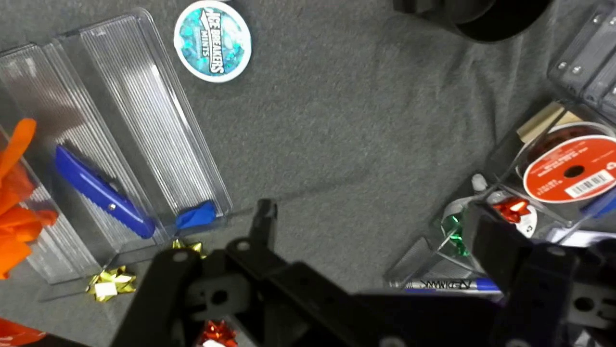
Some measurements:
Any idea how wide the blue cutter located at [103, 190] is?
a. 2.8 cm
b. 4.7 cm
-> a
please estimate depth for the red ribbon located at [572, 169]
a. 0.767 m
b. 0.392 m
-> b
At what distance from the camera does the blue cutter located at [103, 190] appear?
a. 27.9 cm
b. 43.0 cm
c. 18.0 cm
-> b
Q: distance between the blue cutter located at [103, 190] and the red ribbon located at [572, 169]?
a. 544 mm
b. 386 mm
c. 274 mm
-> a
